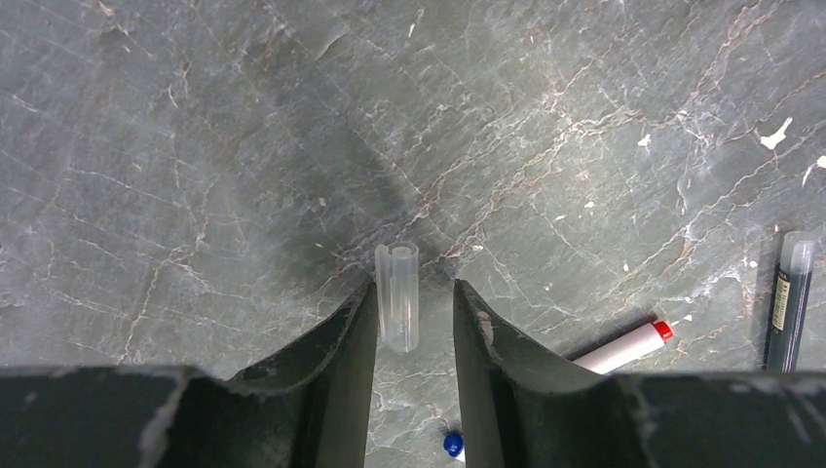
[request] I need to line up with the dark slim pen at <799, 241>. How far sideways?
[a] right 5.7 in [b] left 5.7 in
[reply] [a]
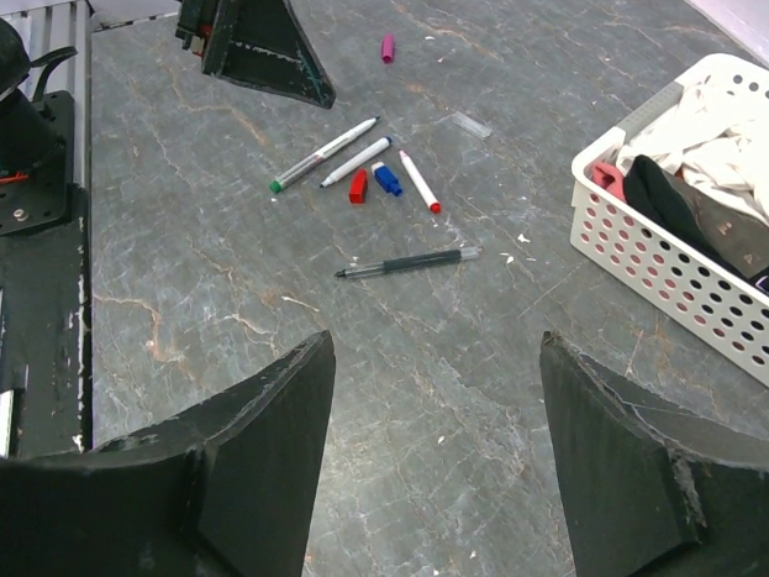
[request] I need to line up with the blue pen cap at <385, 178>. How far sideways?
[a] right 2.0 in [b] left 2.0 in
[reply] [b]
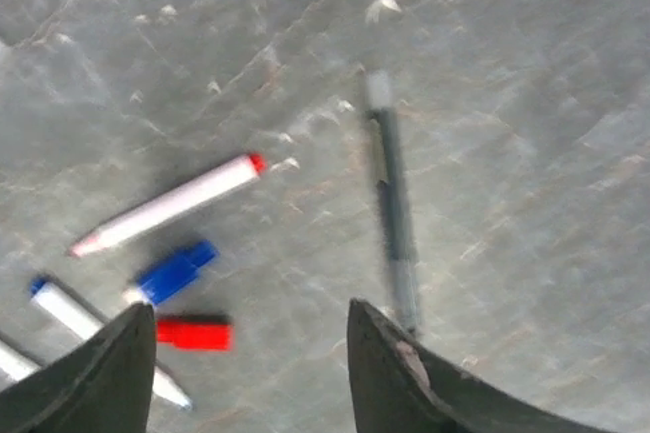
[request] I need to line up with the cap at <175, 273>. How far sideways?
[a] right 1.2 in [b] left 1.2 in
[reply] [b]
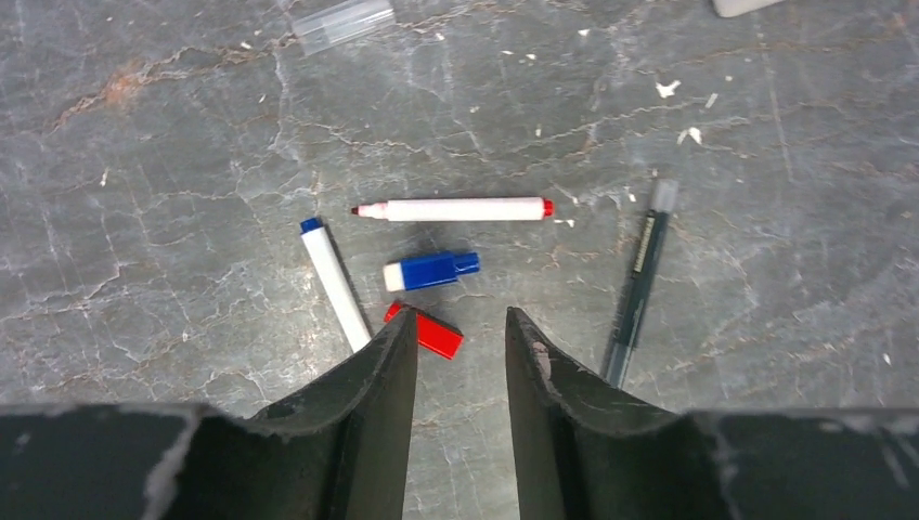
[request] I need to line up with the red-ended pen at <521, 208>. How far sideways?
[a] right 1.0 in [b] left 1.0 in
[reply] [a]
